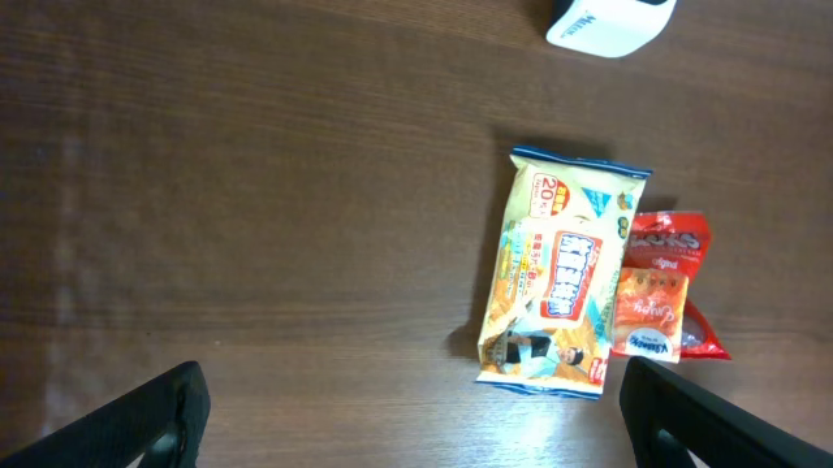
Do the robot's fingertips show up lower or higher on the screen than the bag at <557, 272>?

lower

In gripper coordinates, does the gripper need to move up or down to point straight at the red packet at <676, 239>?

down

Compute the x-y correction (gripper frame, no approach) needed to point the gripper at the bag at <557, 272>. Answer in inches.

right: 5.0 in and down: 5.1 in

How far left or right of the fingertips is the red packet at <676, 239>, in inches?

right: 10.1 in

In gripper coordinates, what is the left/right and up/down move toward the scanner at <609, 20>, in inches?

right: 6.2 in and up: 3.1 in

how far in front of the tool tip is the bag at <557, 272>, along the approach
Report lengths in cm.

about 26.3 cm

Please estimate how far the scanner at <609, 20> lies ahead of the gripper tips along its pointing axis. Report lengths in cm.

about 32.0 cm

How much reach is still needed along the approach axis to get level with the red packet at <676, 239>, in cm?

about 30.2 cm

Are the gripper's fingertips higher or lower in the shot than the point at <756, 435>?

higher

